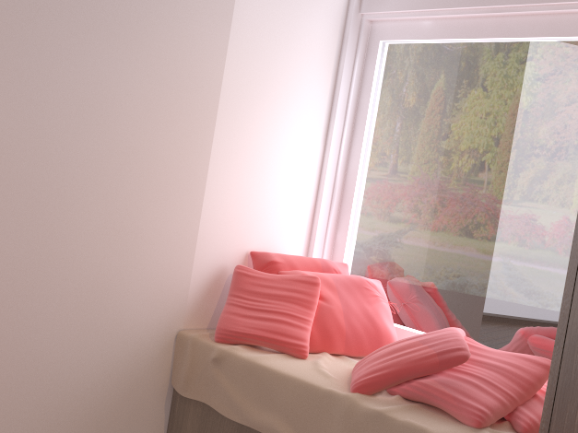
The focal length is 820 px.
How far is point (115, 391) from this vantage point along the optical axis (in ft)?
9.52

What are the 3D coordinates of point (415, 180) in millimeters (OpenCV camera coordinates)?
(493, -143, 3225)

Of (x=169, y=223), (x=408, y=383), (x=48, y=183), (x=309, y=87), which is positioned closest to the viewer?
(x=408, y=383)

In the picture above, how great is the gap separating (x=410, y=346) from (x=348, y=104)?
124 centimetres

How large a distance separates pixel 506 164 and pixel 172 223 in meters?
1.21

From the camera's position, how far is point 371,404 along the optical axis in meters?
2.39

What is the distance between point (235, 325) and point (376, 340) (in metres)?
0.53

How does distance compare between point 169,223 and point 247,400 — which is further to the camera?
point 169,223

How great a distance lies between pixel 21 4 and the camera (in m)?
2.57

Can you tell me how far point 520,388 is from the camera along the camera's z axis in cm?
240

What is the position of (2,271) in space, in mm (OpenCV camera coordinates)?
(-939, 180, 2639)

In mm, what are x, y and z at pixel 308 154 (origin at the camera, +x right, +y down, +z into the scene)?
(78, -254, 3344)

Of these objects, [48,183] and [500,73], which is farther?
[500,73]

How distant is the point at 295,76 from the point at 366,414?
1.43 m

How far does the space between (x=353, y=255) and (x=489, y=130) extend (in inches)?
30.4

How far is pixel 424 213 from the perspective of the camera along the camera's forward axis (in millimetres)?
3183

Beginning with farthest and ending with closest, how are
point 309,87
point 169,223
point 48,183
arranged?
point 309,87 > point 169,223 > point 48,183

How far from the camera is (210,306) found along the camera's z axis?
3092mm

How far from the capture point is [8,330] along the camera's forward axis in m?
2.67

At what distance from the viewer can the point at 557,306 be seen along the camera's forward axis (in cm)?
278

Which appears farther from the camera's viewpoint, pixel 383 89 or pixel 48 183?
pixel 383 89

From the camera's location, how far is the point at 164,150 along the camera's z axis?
2.89 meters

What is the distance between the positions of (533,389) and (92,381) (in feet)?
4.81
